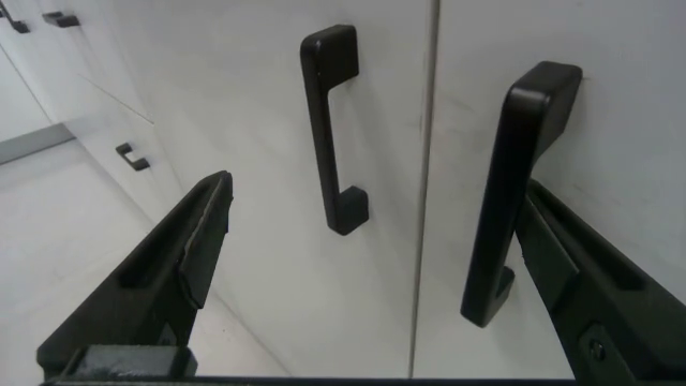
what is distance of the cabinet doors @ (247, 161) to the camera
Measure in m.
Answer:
0.296 meters
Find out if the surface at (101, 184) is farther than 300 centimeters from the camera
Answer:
no
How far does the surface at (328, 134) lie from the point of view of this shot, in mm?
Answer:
165 millimeters
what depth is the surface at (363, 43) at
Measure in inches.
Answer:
5.9 inches
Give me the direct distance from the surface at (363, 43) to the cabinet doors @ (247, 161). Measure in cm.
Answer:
17.4 centimeters
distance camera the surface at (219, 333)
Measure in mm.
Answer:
829 millimeters
